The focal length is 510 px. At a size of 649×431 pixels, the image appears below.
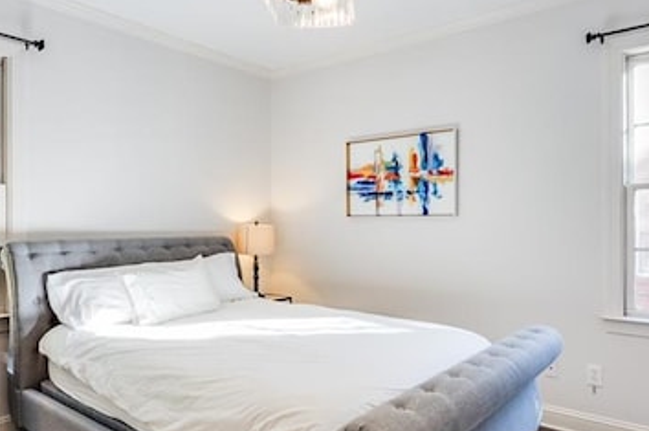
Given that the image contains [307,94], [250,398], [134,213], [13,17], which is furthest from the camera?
[307,94]

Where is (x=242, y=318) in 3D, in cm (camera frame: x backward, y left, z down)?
(-312, 51, 64)

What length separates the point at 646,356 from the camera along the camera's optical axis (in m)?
3.06

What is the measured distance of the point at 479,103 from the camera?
145 inches

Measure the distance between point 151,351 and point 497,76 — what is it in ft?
9.43

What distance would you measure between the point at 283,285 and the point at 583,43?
3097 millimetres

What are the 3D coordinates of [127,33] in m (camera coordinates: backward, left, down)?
(-3.71, 1.46, -1.34)

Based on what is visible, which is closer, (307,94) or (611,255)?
(611,255)

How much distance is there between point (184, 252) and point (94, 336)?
1.29 metres

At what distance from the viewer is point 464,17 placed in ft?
12.1

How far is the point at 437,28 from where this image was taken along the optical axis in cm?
384

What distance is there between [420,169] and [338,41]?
1.25 m

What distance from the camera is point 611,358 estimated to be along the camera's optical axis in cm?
317

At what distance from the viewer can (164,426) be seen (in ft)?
6.54

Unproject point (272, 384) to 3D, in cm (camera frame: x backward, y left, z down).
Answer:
(-190, 20, 64)

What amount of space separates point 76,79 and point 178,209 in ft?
4.02

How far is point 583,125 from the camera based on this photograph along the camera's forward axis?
3.28 meters

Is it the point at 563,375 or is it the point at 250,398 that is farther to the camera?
the point at 563,375

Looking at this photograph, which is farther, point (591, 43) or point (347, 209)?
point (347, 209)

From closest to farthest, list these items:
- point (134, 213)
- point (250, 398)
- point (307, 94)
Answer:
point (250, 398), point (134, 213), point (307, 94)

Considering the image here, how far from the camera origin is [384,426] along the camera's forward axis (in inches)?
55.6

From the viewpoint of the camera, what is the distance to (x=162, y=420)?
201 cm

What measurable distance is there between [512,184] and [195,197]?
2.47 meters
